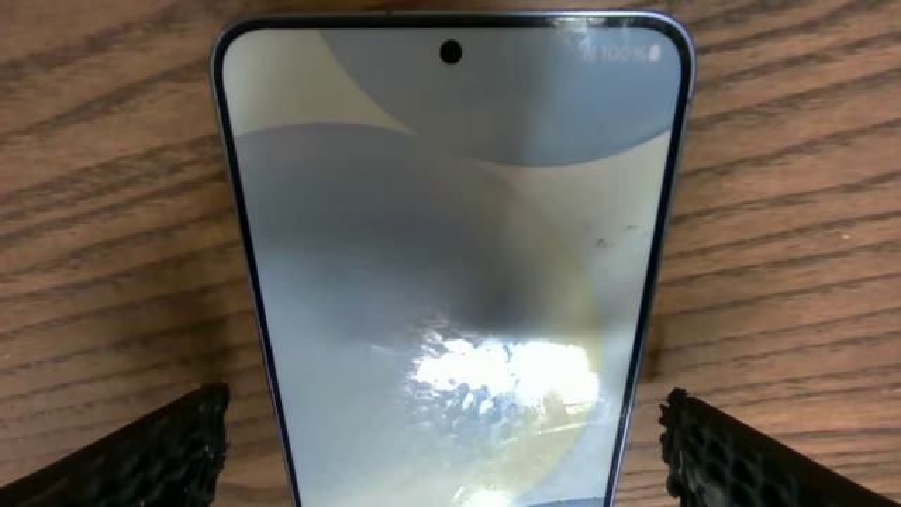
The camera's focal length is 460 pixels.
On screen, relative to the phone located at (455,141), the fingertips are lower.
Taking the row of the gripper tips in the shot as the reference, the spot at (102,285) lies above it.
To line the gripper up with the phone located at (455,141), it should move 0 centimetres right and 6 centimetres up.
